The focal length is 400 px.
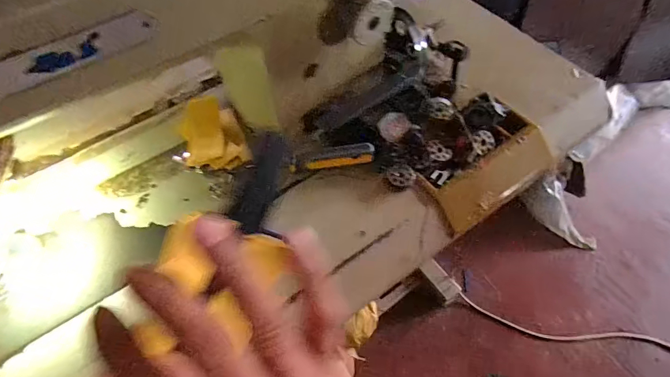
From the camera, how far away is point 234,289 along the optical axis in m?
0.16

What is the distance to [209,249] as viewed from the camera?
0.16m

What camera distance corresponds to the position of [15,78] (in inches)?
8.82

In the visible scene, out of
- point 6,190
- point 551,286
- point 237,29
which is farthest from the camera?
point 551,286

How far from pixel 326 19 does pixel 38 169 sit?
34.2cm

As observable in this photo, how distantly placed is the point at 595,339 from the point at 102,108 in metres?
1.21

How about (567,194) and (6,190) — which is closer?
(6,190)

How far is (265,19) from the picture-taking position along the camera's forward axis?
29.3 cm

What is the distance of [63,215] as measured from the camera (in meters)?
0.38

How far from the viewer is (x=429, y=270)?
1067 millimetres

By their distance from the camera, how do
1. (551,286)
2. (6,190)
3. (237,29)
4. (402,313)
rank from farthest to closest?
(551,286) → (402,313) → (6,190) → (237,29)

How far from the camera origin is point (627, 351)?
98.8 centimetres

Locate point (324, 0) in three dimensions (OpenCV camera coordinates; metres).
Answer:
(-0.008, -0.148, 0.311)

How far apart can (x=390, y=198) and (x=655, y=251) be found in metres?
1.25

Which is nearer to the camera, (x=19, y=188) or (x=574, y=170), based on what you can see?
(x=19, y=188)

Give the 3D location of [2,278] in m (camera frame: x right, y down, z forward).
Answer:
(-0.295, 0.079, 0.350)

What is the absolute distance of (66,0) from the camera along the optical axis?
0.712 feet

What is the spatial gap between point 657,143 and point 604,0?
642 millimetres

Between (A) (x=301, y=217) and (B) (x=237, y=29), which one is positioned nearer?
(B) (x=237, y=29)

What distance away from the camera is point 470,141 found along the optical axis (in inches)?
15.88

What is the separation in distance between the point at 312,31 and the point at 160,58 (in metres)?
0.12

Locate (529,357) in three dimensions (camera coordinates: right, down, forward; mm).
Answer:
(502, 438, 1022)

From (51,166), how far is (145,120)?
0.340 ft
